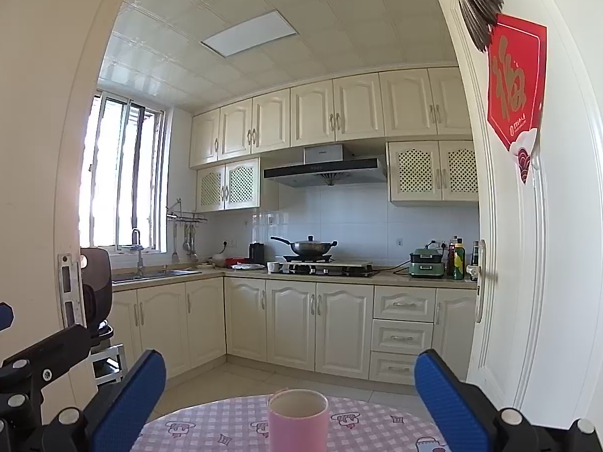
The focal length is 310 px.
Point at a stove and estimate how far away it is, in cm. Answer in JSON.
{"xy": [324, 266], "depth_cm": 219.6}
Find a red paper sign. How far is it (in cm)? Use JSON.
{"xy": [515, 93], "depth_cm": 42.2}
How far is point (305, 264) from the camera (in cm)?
226.1
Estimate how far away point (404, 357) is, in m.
1.828
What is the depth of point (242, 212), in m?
2.964
